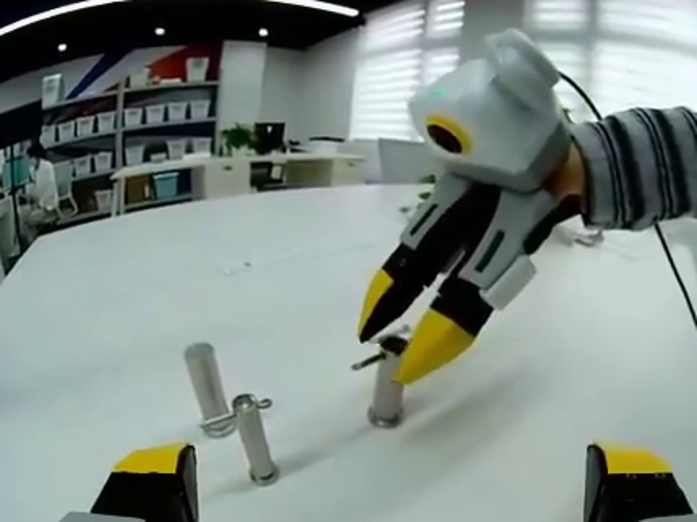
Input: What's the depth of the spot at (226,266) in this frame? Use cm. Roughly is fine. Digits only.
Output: 48
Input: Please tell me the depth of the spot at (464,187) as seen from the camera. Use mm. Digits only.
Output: 203
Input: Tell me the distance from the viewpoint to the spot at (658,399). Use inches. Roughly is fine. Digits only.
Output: 8
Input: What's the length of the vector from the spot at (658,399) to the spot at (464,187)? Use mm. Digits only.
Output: 293
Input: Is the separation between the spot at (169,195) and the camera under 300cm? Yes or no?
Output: no
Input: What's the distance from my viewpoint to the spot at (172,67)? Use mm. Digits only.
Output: 4087
